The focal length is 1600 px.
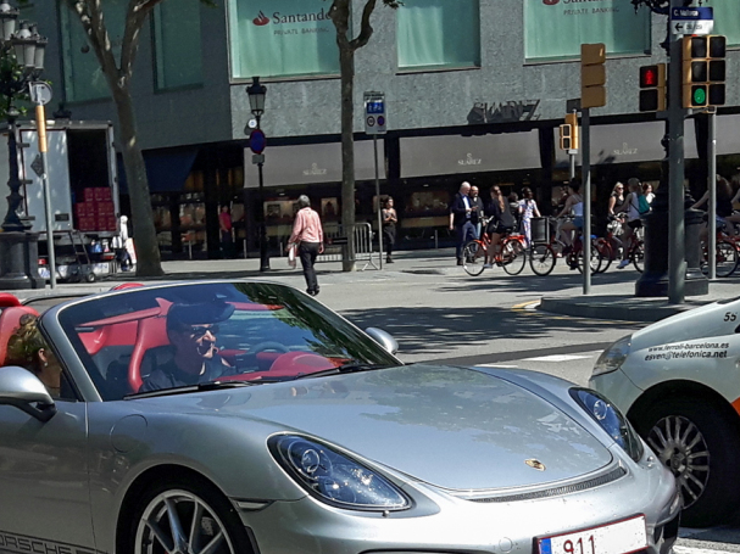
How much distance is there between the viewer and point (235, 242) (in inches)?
1851

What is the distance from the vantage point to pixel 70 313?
5877 millimetres

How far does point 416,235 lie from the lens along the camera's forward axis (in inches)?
1822

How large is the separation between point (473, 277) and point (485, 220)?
17.9ft

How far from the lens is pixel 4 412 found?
5.67m

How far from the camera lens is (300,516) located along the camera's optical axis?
4661 millimetres

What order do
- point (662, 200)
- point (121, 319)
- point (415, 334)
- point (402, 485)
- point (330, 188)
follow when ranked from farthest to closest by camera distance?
point (330, 188)
point (662, 200)
point (415, 334)
point (121, 319)
point (402, 485)

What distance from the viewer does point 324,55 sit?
1786 inches

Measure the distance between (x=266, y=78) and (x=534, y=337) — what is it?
28.9 metres

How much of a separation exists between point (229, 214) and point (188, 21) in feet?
18.5

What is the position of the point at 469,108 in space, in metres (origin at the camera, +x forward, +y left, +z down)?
(45.57, -2.80, -4.72)

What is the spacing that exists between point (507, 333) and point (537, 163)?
2888 centimetres

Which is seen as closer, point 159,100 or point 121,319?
point 121,319

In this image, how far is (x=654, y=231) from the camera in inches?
840

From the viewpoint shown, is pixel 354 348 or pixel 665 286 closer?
pixel 354 348

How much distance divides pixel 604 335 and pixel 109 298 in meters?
11.7

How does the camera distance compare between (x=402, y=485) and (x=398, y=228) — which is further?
(x=398, y=228)

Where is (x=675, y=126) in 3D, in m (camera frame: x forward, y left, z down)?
(18.98, -3.56, -1.76)

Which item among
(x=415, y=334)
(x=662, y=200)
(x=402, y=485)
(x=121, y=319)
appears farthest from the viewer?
(x=662, y=200)

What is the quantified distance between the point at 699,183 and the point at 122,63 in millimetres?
19541

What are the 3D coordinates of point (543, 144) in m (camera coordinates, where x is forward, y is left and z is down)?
(46.38, -4.94, -3.79)

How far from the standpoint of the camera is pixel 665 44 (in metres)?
20.0

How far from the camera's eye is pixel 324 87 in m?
45.3
